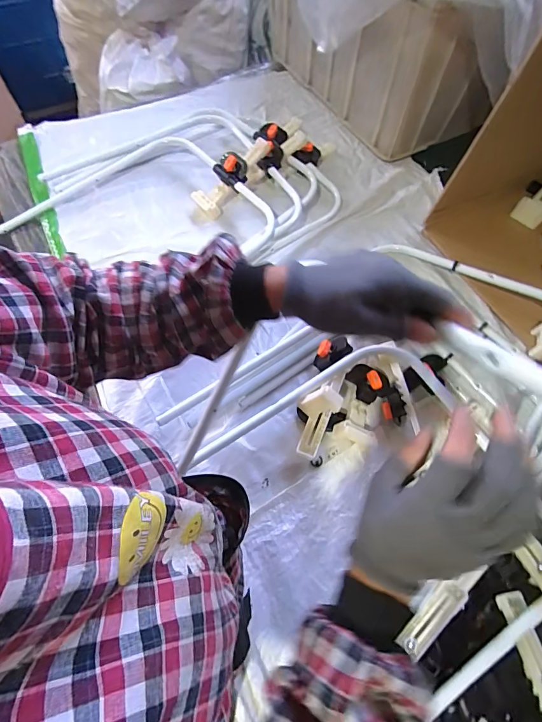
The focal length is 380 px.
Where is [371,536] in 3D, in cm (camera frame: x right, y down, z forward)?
(7.4, 12.9, 27.5)

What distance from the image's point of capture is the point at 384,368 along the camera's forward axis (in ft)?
2.25

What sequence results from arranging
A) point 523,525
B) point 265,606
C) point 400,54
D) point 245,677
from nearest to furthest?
point 523,525
point 245,677
point 265,606
point 400,54

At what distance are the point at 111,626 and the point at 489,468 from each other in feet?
0.72

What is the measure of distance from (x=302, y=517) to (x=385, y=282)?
1.366ft

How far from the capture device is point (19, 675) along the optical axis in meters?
0.12

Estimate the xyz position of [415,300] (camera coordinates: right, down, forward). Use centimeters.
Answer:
(11.1, -4.7, 28.8)

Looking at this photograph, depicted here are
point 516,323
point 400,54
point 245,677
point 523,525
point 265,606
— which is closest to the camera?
point 523,525

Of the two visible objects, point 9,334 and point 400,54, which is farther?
point 400,54

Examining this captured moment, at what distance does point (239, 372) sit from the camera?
631 mm

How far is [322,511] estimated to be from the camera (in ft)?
1.90

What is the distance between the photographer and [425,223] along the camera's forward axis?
2.730ft

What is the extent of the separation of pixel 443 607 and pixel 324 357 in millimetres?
371

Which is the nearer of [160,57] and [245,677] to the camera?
[245,677]

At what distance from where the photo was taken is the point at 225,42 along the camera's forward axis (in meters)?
1.45

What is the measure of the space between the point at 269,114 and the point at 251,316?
98.1 centimetres

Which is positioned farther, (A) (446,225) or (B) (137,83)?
(B) (137,83)

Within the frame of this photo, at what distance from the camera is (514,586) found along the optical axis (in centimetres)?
51.1

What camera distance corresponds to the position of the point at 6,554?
0.10 metres

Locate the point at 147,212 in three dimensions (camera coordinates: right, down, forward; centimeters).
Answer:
(-28.3, -34.0, 85.8)

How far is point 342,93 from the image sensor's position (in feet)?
3.28

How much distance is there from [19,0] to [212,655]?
2.48 m

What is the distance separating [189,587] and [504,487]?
19.3 cm
